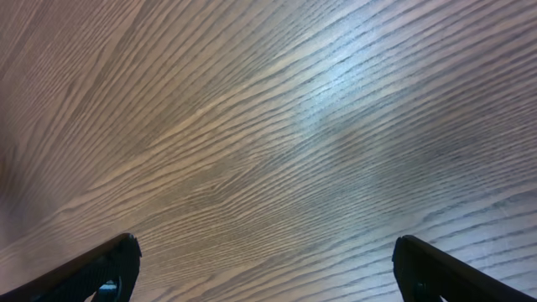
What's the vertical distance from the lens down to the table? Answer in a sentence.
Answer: It's 22.2 cm up.
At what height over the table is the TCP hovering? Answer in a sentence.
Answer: I'd estimate 14.5 cm.
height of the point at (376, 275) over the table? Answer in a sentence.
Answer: Its height is 0.0 cm.
